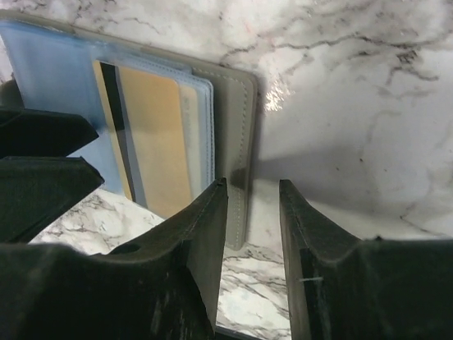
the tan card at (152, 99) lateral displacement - left by 4.6 centimetres
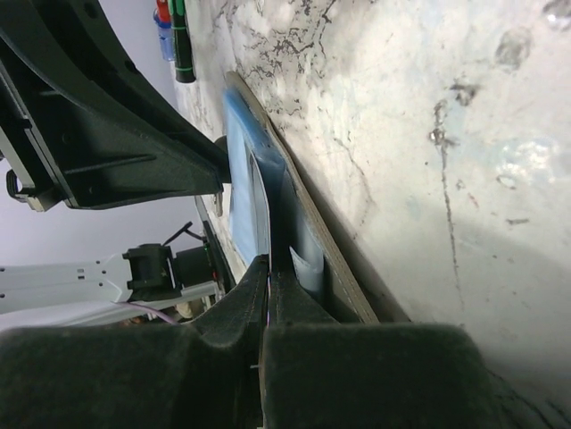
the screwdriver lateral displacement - left by 8.9 centimetres
